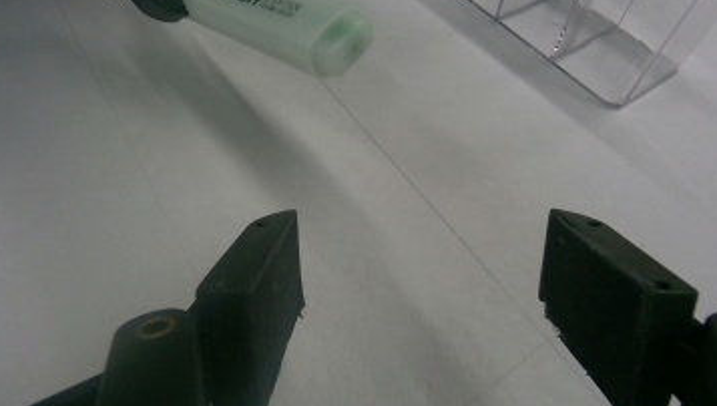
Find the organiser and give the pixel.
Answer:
(589,27)

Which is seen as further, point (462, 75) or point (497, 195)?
point (462, 75)

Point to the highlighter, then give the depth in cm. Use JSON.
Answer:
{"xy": [280, 23], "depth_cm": 13.9}

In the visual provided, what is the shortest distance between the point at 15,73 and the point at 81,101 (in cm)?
4.2

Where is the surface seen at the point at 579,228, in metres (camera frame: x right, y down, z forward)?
(0.044, 0.005, 0.084)

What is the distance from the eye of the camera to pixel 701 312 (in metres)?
0.154

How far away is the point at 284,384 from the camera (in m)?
0.143

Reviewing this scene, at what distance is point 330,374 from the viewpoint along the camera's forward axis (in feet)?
0.475

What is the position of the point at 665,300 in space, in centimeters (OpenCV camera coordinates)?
(4.7, 1.5, 6.3)

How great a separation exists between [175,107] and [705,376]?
0.216 meters

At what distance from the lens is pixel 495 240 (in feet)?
0.563

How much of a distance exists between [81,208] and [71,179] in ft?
0.054

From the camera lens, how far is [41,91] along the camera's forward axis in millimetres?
218

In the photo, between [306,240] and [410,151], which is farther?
[410,151]

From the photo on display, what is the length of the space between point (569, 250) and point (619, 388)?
0.026m

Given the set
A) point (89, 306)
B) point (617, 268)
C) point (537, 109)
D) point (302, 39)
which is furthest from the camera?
point (537, 109)

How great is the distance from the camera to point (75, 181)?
0.617 feet

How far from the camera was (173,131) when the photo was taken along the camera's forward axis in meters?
0.203

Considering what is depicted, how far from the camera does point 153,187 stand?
0.611 feet
